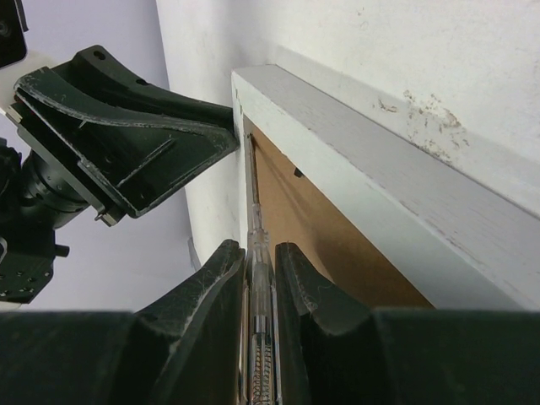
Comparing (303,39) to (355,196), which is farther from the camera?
(303,39)

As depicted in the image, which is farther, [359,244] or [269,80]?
[269,80]

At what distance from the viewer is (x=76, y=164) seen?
0.220 meters

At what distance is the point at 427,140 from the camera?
0.109m

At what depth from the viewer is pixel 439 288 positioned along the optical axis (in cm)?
8.5

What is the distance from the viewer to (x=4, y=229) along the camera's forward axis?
28.1 centimetres

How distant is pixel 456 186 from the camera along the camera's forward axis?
96 millimetres

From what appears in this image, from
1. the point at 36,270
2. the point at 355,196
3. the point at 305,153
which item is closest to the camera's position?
the point at 355,196

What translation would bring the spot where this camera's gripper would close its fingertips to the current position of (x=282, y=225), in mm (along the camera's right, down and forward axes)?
(10, -6, 45)

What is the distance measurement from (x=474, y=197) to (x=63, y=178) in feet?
0.731

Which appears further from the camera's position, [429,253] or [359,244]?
[359,244]

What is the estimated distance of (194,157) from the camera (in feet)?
0.688

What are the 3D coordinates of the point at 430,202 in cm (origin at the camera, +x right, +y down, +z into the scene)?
(4.0, 0.0, 9.0)

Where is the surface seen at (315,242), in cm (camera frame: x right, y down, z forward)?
(2.0, 1.7, 16.0)

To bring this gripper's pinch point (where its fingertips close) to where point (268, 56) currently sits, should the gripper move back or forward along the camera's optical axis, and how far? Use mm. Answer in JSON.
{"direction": "forward", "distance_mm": 54}

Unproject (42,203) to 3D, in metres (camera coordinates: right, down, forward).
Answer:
(-0.169, 0.001, 0.270)

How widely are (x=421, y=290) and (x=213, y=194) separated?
1.238 ft

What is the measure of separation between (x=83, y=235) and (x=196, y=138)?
2.197ft

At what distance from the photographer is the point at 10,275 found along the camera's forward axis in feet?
0.962

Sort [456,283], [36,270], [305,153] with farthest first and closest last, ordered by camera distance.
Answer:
[36,270]
[305,153]
[456,283]

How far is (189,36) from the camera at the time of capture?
382mm

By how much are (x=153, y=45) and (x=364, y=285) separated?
0.634 meters

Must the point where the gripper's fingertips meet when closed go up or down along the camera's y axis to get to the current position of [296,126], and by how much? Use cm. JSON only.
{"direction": "up", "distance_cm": 4.6}

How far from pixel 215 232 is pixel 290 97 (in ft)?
1.226

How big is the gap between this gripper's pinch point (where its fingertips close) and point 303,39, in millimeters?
94

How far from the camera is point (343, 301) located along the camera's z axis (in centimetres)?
8.2

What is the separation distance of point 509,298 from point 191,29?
1.246 ft
